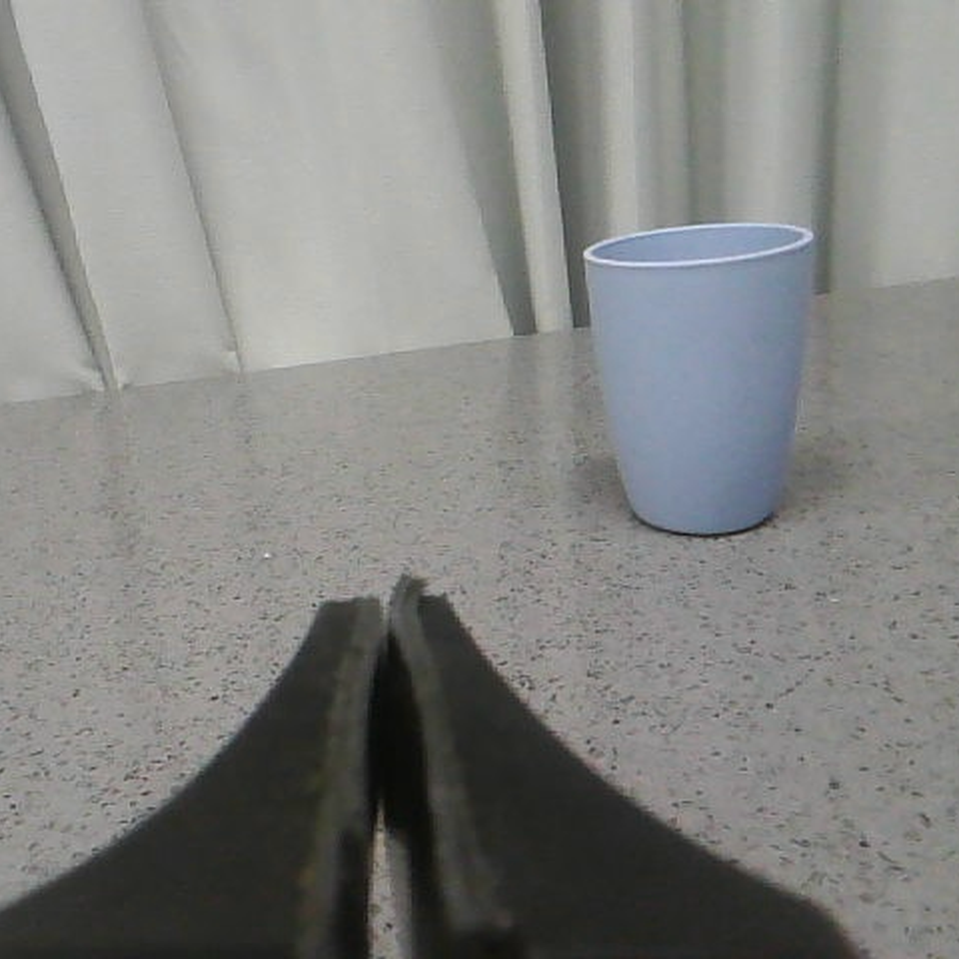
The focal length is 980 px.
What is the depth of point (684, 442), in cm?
35.0
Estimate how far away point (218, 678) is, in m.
0.32
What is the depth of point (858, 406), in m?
0.48
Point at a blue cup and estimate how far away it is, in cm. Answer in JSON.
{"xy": [702, 308], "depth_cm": 32.4}
